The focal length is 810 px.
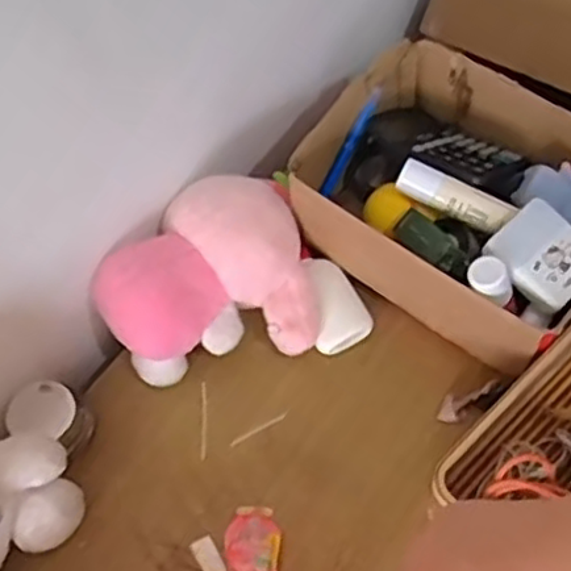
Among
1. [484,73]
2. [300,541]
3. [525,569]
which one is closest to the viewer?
[525,569]

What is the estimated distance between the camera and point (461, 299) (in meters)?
0.694

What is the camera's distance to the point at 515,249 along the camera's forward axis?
69.9 centimetres

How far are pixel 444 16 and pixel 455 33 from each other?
0.96 inches

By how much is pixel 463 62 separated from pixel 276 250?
268mm

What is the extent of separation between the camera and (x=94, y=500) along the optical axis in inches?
28.91

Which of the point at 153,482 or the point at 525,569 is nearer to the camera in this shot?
the point at 525,569

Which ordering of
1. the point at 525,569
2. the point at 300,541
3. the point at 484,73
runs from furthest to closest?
the point at 484,73
the point at 300,541
the point at 525,569

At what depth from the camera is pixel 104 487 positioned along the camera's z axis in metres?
0.739

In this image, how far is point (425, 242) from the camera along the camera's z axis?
2.398 ft

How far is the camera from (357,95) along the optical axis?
0.785 metres

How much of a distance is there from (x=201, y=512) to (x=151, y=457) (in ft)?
0.228

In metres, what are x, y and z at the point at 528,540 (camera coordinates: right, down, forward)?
(0.096, 0.100, 0.309)

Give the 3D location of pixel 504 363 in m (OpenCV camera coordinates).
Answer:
(0.202, 0.072, 0.731)

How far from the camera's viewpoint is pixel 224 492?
73.8 centimetres

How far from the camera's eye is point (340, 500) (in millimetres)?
738

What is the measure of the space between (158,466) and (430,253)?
318mm

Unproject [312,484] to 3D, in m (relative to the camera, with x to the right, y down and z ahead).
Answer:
(0.025, 0.185, 0.741)

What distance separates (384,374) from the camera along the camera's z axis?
0.786m

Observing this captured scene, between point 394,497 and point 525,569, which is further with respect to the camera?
point 394,497

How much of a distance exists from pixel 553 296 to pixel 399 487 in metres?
0.228

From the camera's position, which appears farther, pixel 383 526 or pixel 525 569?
pixel 383 526

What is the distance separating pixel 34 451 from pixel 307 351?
264mm
